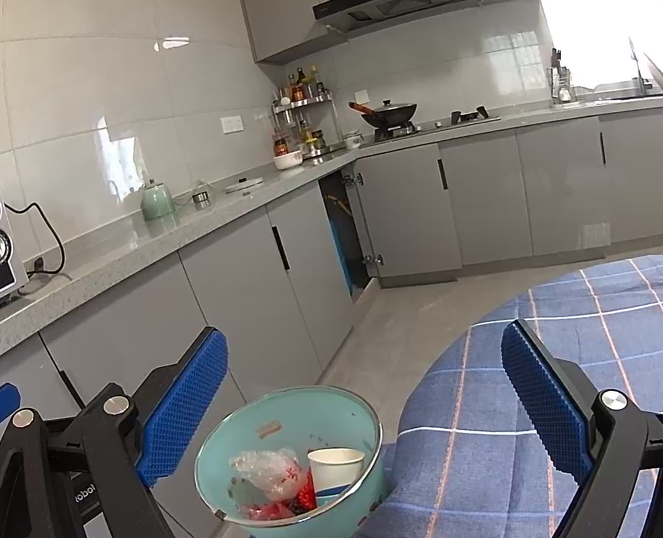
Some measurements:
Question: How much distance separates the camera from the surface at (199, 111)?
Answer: That's 1619 millimeters.

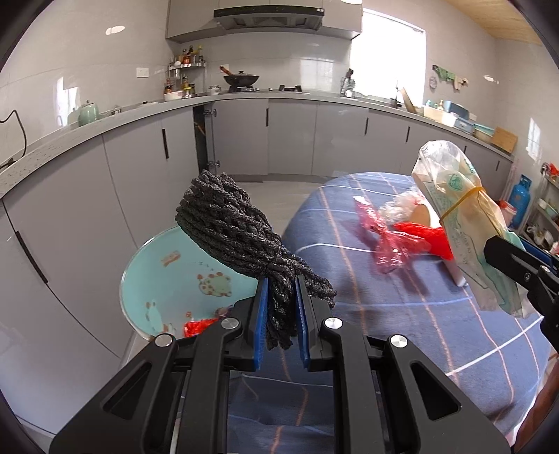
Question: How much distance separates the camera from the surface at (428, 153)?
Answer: That's 132 millimeters.

